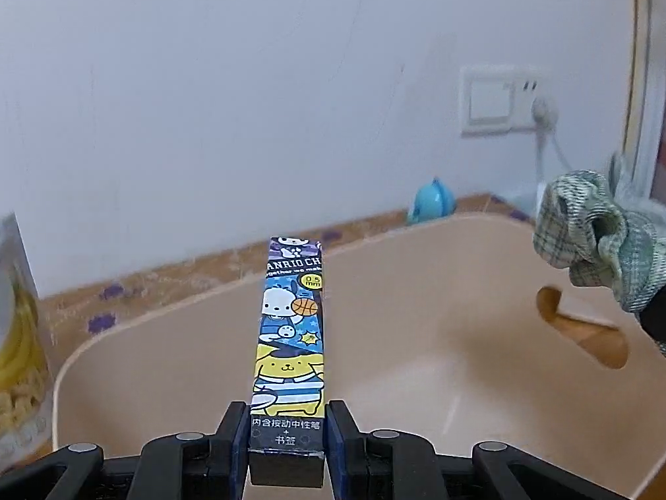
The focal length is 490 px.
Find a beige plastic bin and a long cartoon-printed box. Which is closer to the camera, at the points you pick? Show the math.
Beige plastic bin: at (440, 347), depth ~ 35.8 cm
Long cartoon-printed box: at (287, 454), depth ~ 12.3 cm
Comparison: 12.3 < 35.8
Answer: long cartoon-printed box
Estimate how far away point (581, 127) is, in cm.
64.5
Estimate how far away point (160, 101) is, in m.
0.446
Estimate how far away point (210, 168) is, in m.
0.499
